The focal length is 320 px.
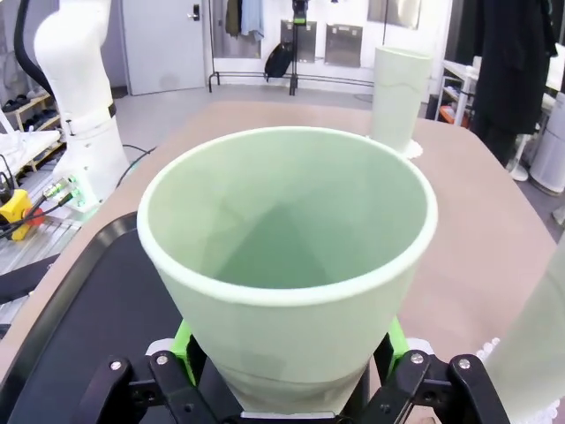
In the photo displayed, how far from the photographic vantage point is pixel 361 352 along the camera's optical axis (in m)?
0.09

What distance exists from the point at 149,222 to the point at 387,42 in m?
3.88

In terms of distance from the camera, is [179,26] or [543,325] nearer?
[543,325]

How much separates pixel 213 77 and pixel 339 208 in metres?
4.11

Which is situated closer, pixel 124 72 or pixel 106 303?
pixel 106 303

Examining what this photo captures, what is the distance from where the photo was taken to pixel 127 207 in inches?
13.87

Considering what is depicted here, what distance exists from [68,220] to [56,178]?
3.90 inches

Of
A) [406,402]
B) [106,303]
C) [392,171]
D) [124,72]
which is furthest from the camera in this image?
[124,72]

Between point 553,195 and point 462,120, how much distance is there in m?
1.06

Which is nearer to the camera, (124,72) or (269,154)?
(269,154)

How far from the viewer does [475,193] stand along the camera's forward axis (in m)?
0.40

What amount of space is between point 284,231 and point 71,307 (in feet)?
0.73

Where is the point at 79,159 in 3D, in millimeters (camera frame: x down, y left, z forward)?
(-119, 387, 510)

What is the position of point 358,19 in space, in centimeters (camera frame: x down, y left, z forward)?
(-227.7, -82.6, 303.1)

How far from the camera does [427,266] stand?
289 mm

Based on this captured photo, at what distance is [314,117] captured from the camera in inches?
22.84

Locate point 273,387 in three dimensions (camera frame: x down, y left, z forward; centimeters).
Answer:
(5.1, 0.4, 9.0)

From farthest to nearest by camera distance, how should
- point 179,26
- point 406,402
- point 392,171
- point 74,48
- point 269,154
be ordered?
1. point 179,26
2. point 74,48
3. point 269,154
4. point 392,171
5. point 406,402

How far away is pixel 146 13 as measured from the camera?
10.060ft

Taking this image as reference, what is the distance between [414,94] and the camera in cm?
40.8

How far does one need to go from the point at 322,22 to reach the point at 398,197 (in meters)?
3.78

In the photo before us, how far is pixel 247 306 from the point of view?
0.06 m

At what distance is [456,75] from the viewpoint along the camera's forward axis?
2.34m
